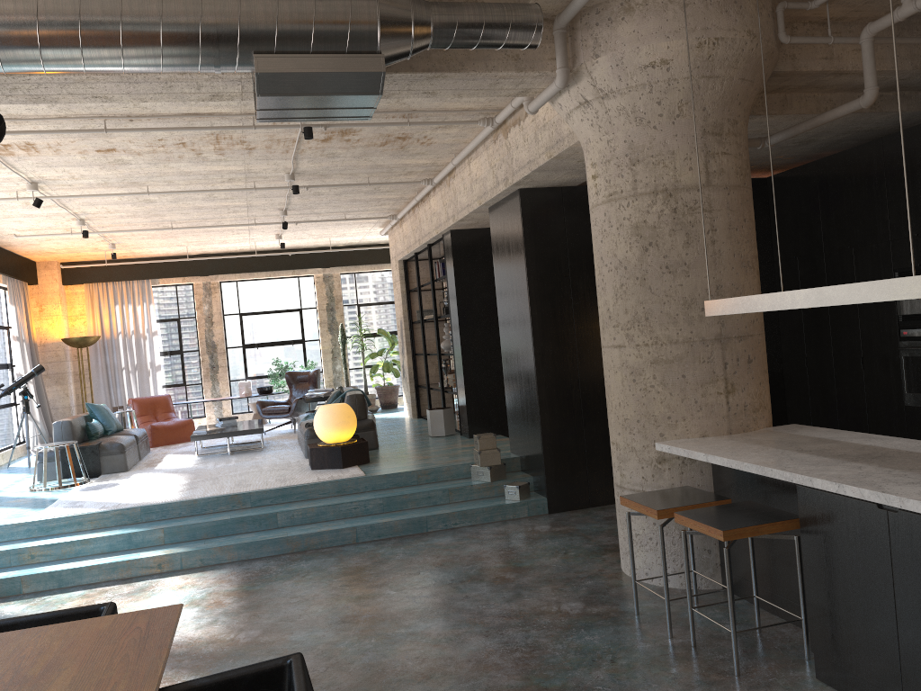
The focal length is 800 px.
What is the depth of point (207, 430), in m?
10.49
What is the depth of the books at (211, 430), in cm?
1049.9
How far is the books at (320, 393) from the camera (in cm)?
1160.8
